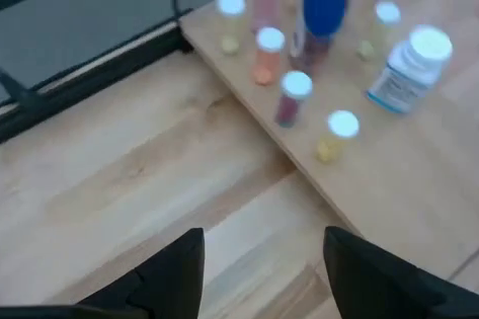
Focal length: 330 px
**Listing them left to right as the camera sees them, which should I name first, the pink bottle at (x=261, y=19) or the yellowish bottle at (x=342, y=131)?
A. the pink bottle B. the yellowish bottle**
A. the pink bottle

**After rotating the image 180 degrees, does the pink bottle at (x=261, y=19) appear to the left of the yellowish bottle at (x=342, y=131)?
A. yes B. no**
B. no

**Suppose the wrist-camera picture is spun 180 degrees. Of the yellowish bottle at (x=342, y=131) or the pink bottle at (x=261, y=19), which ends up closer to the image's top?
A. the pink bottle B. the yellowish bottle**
B. the yellowish bottle

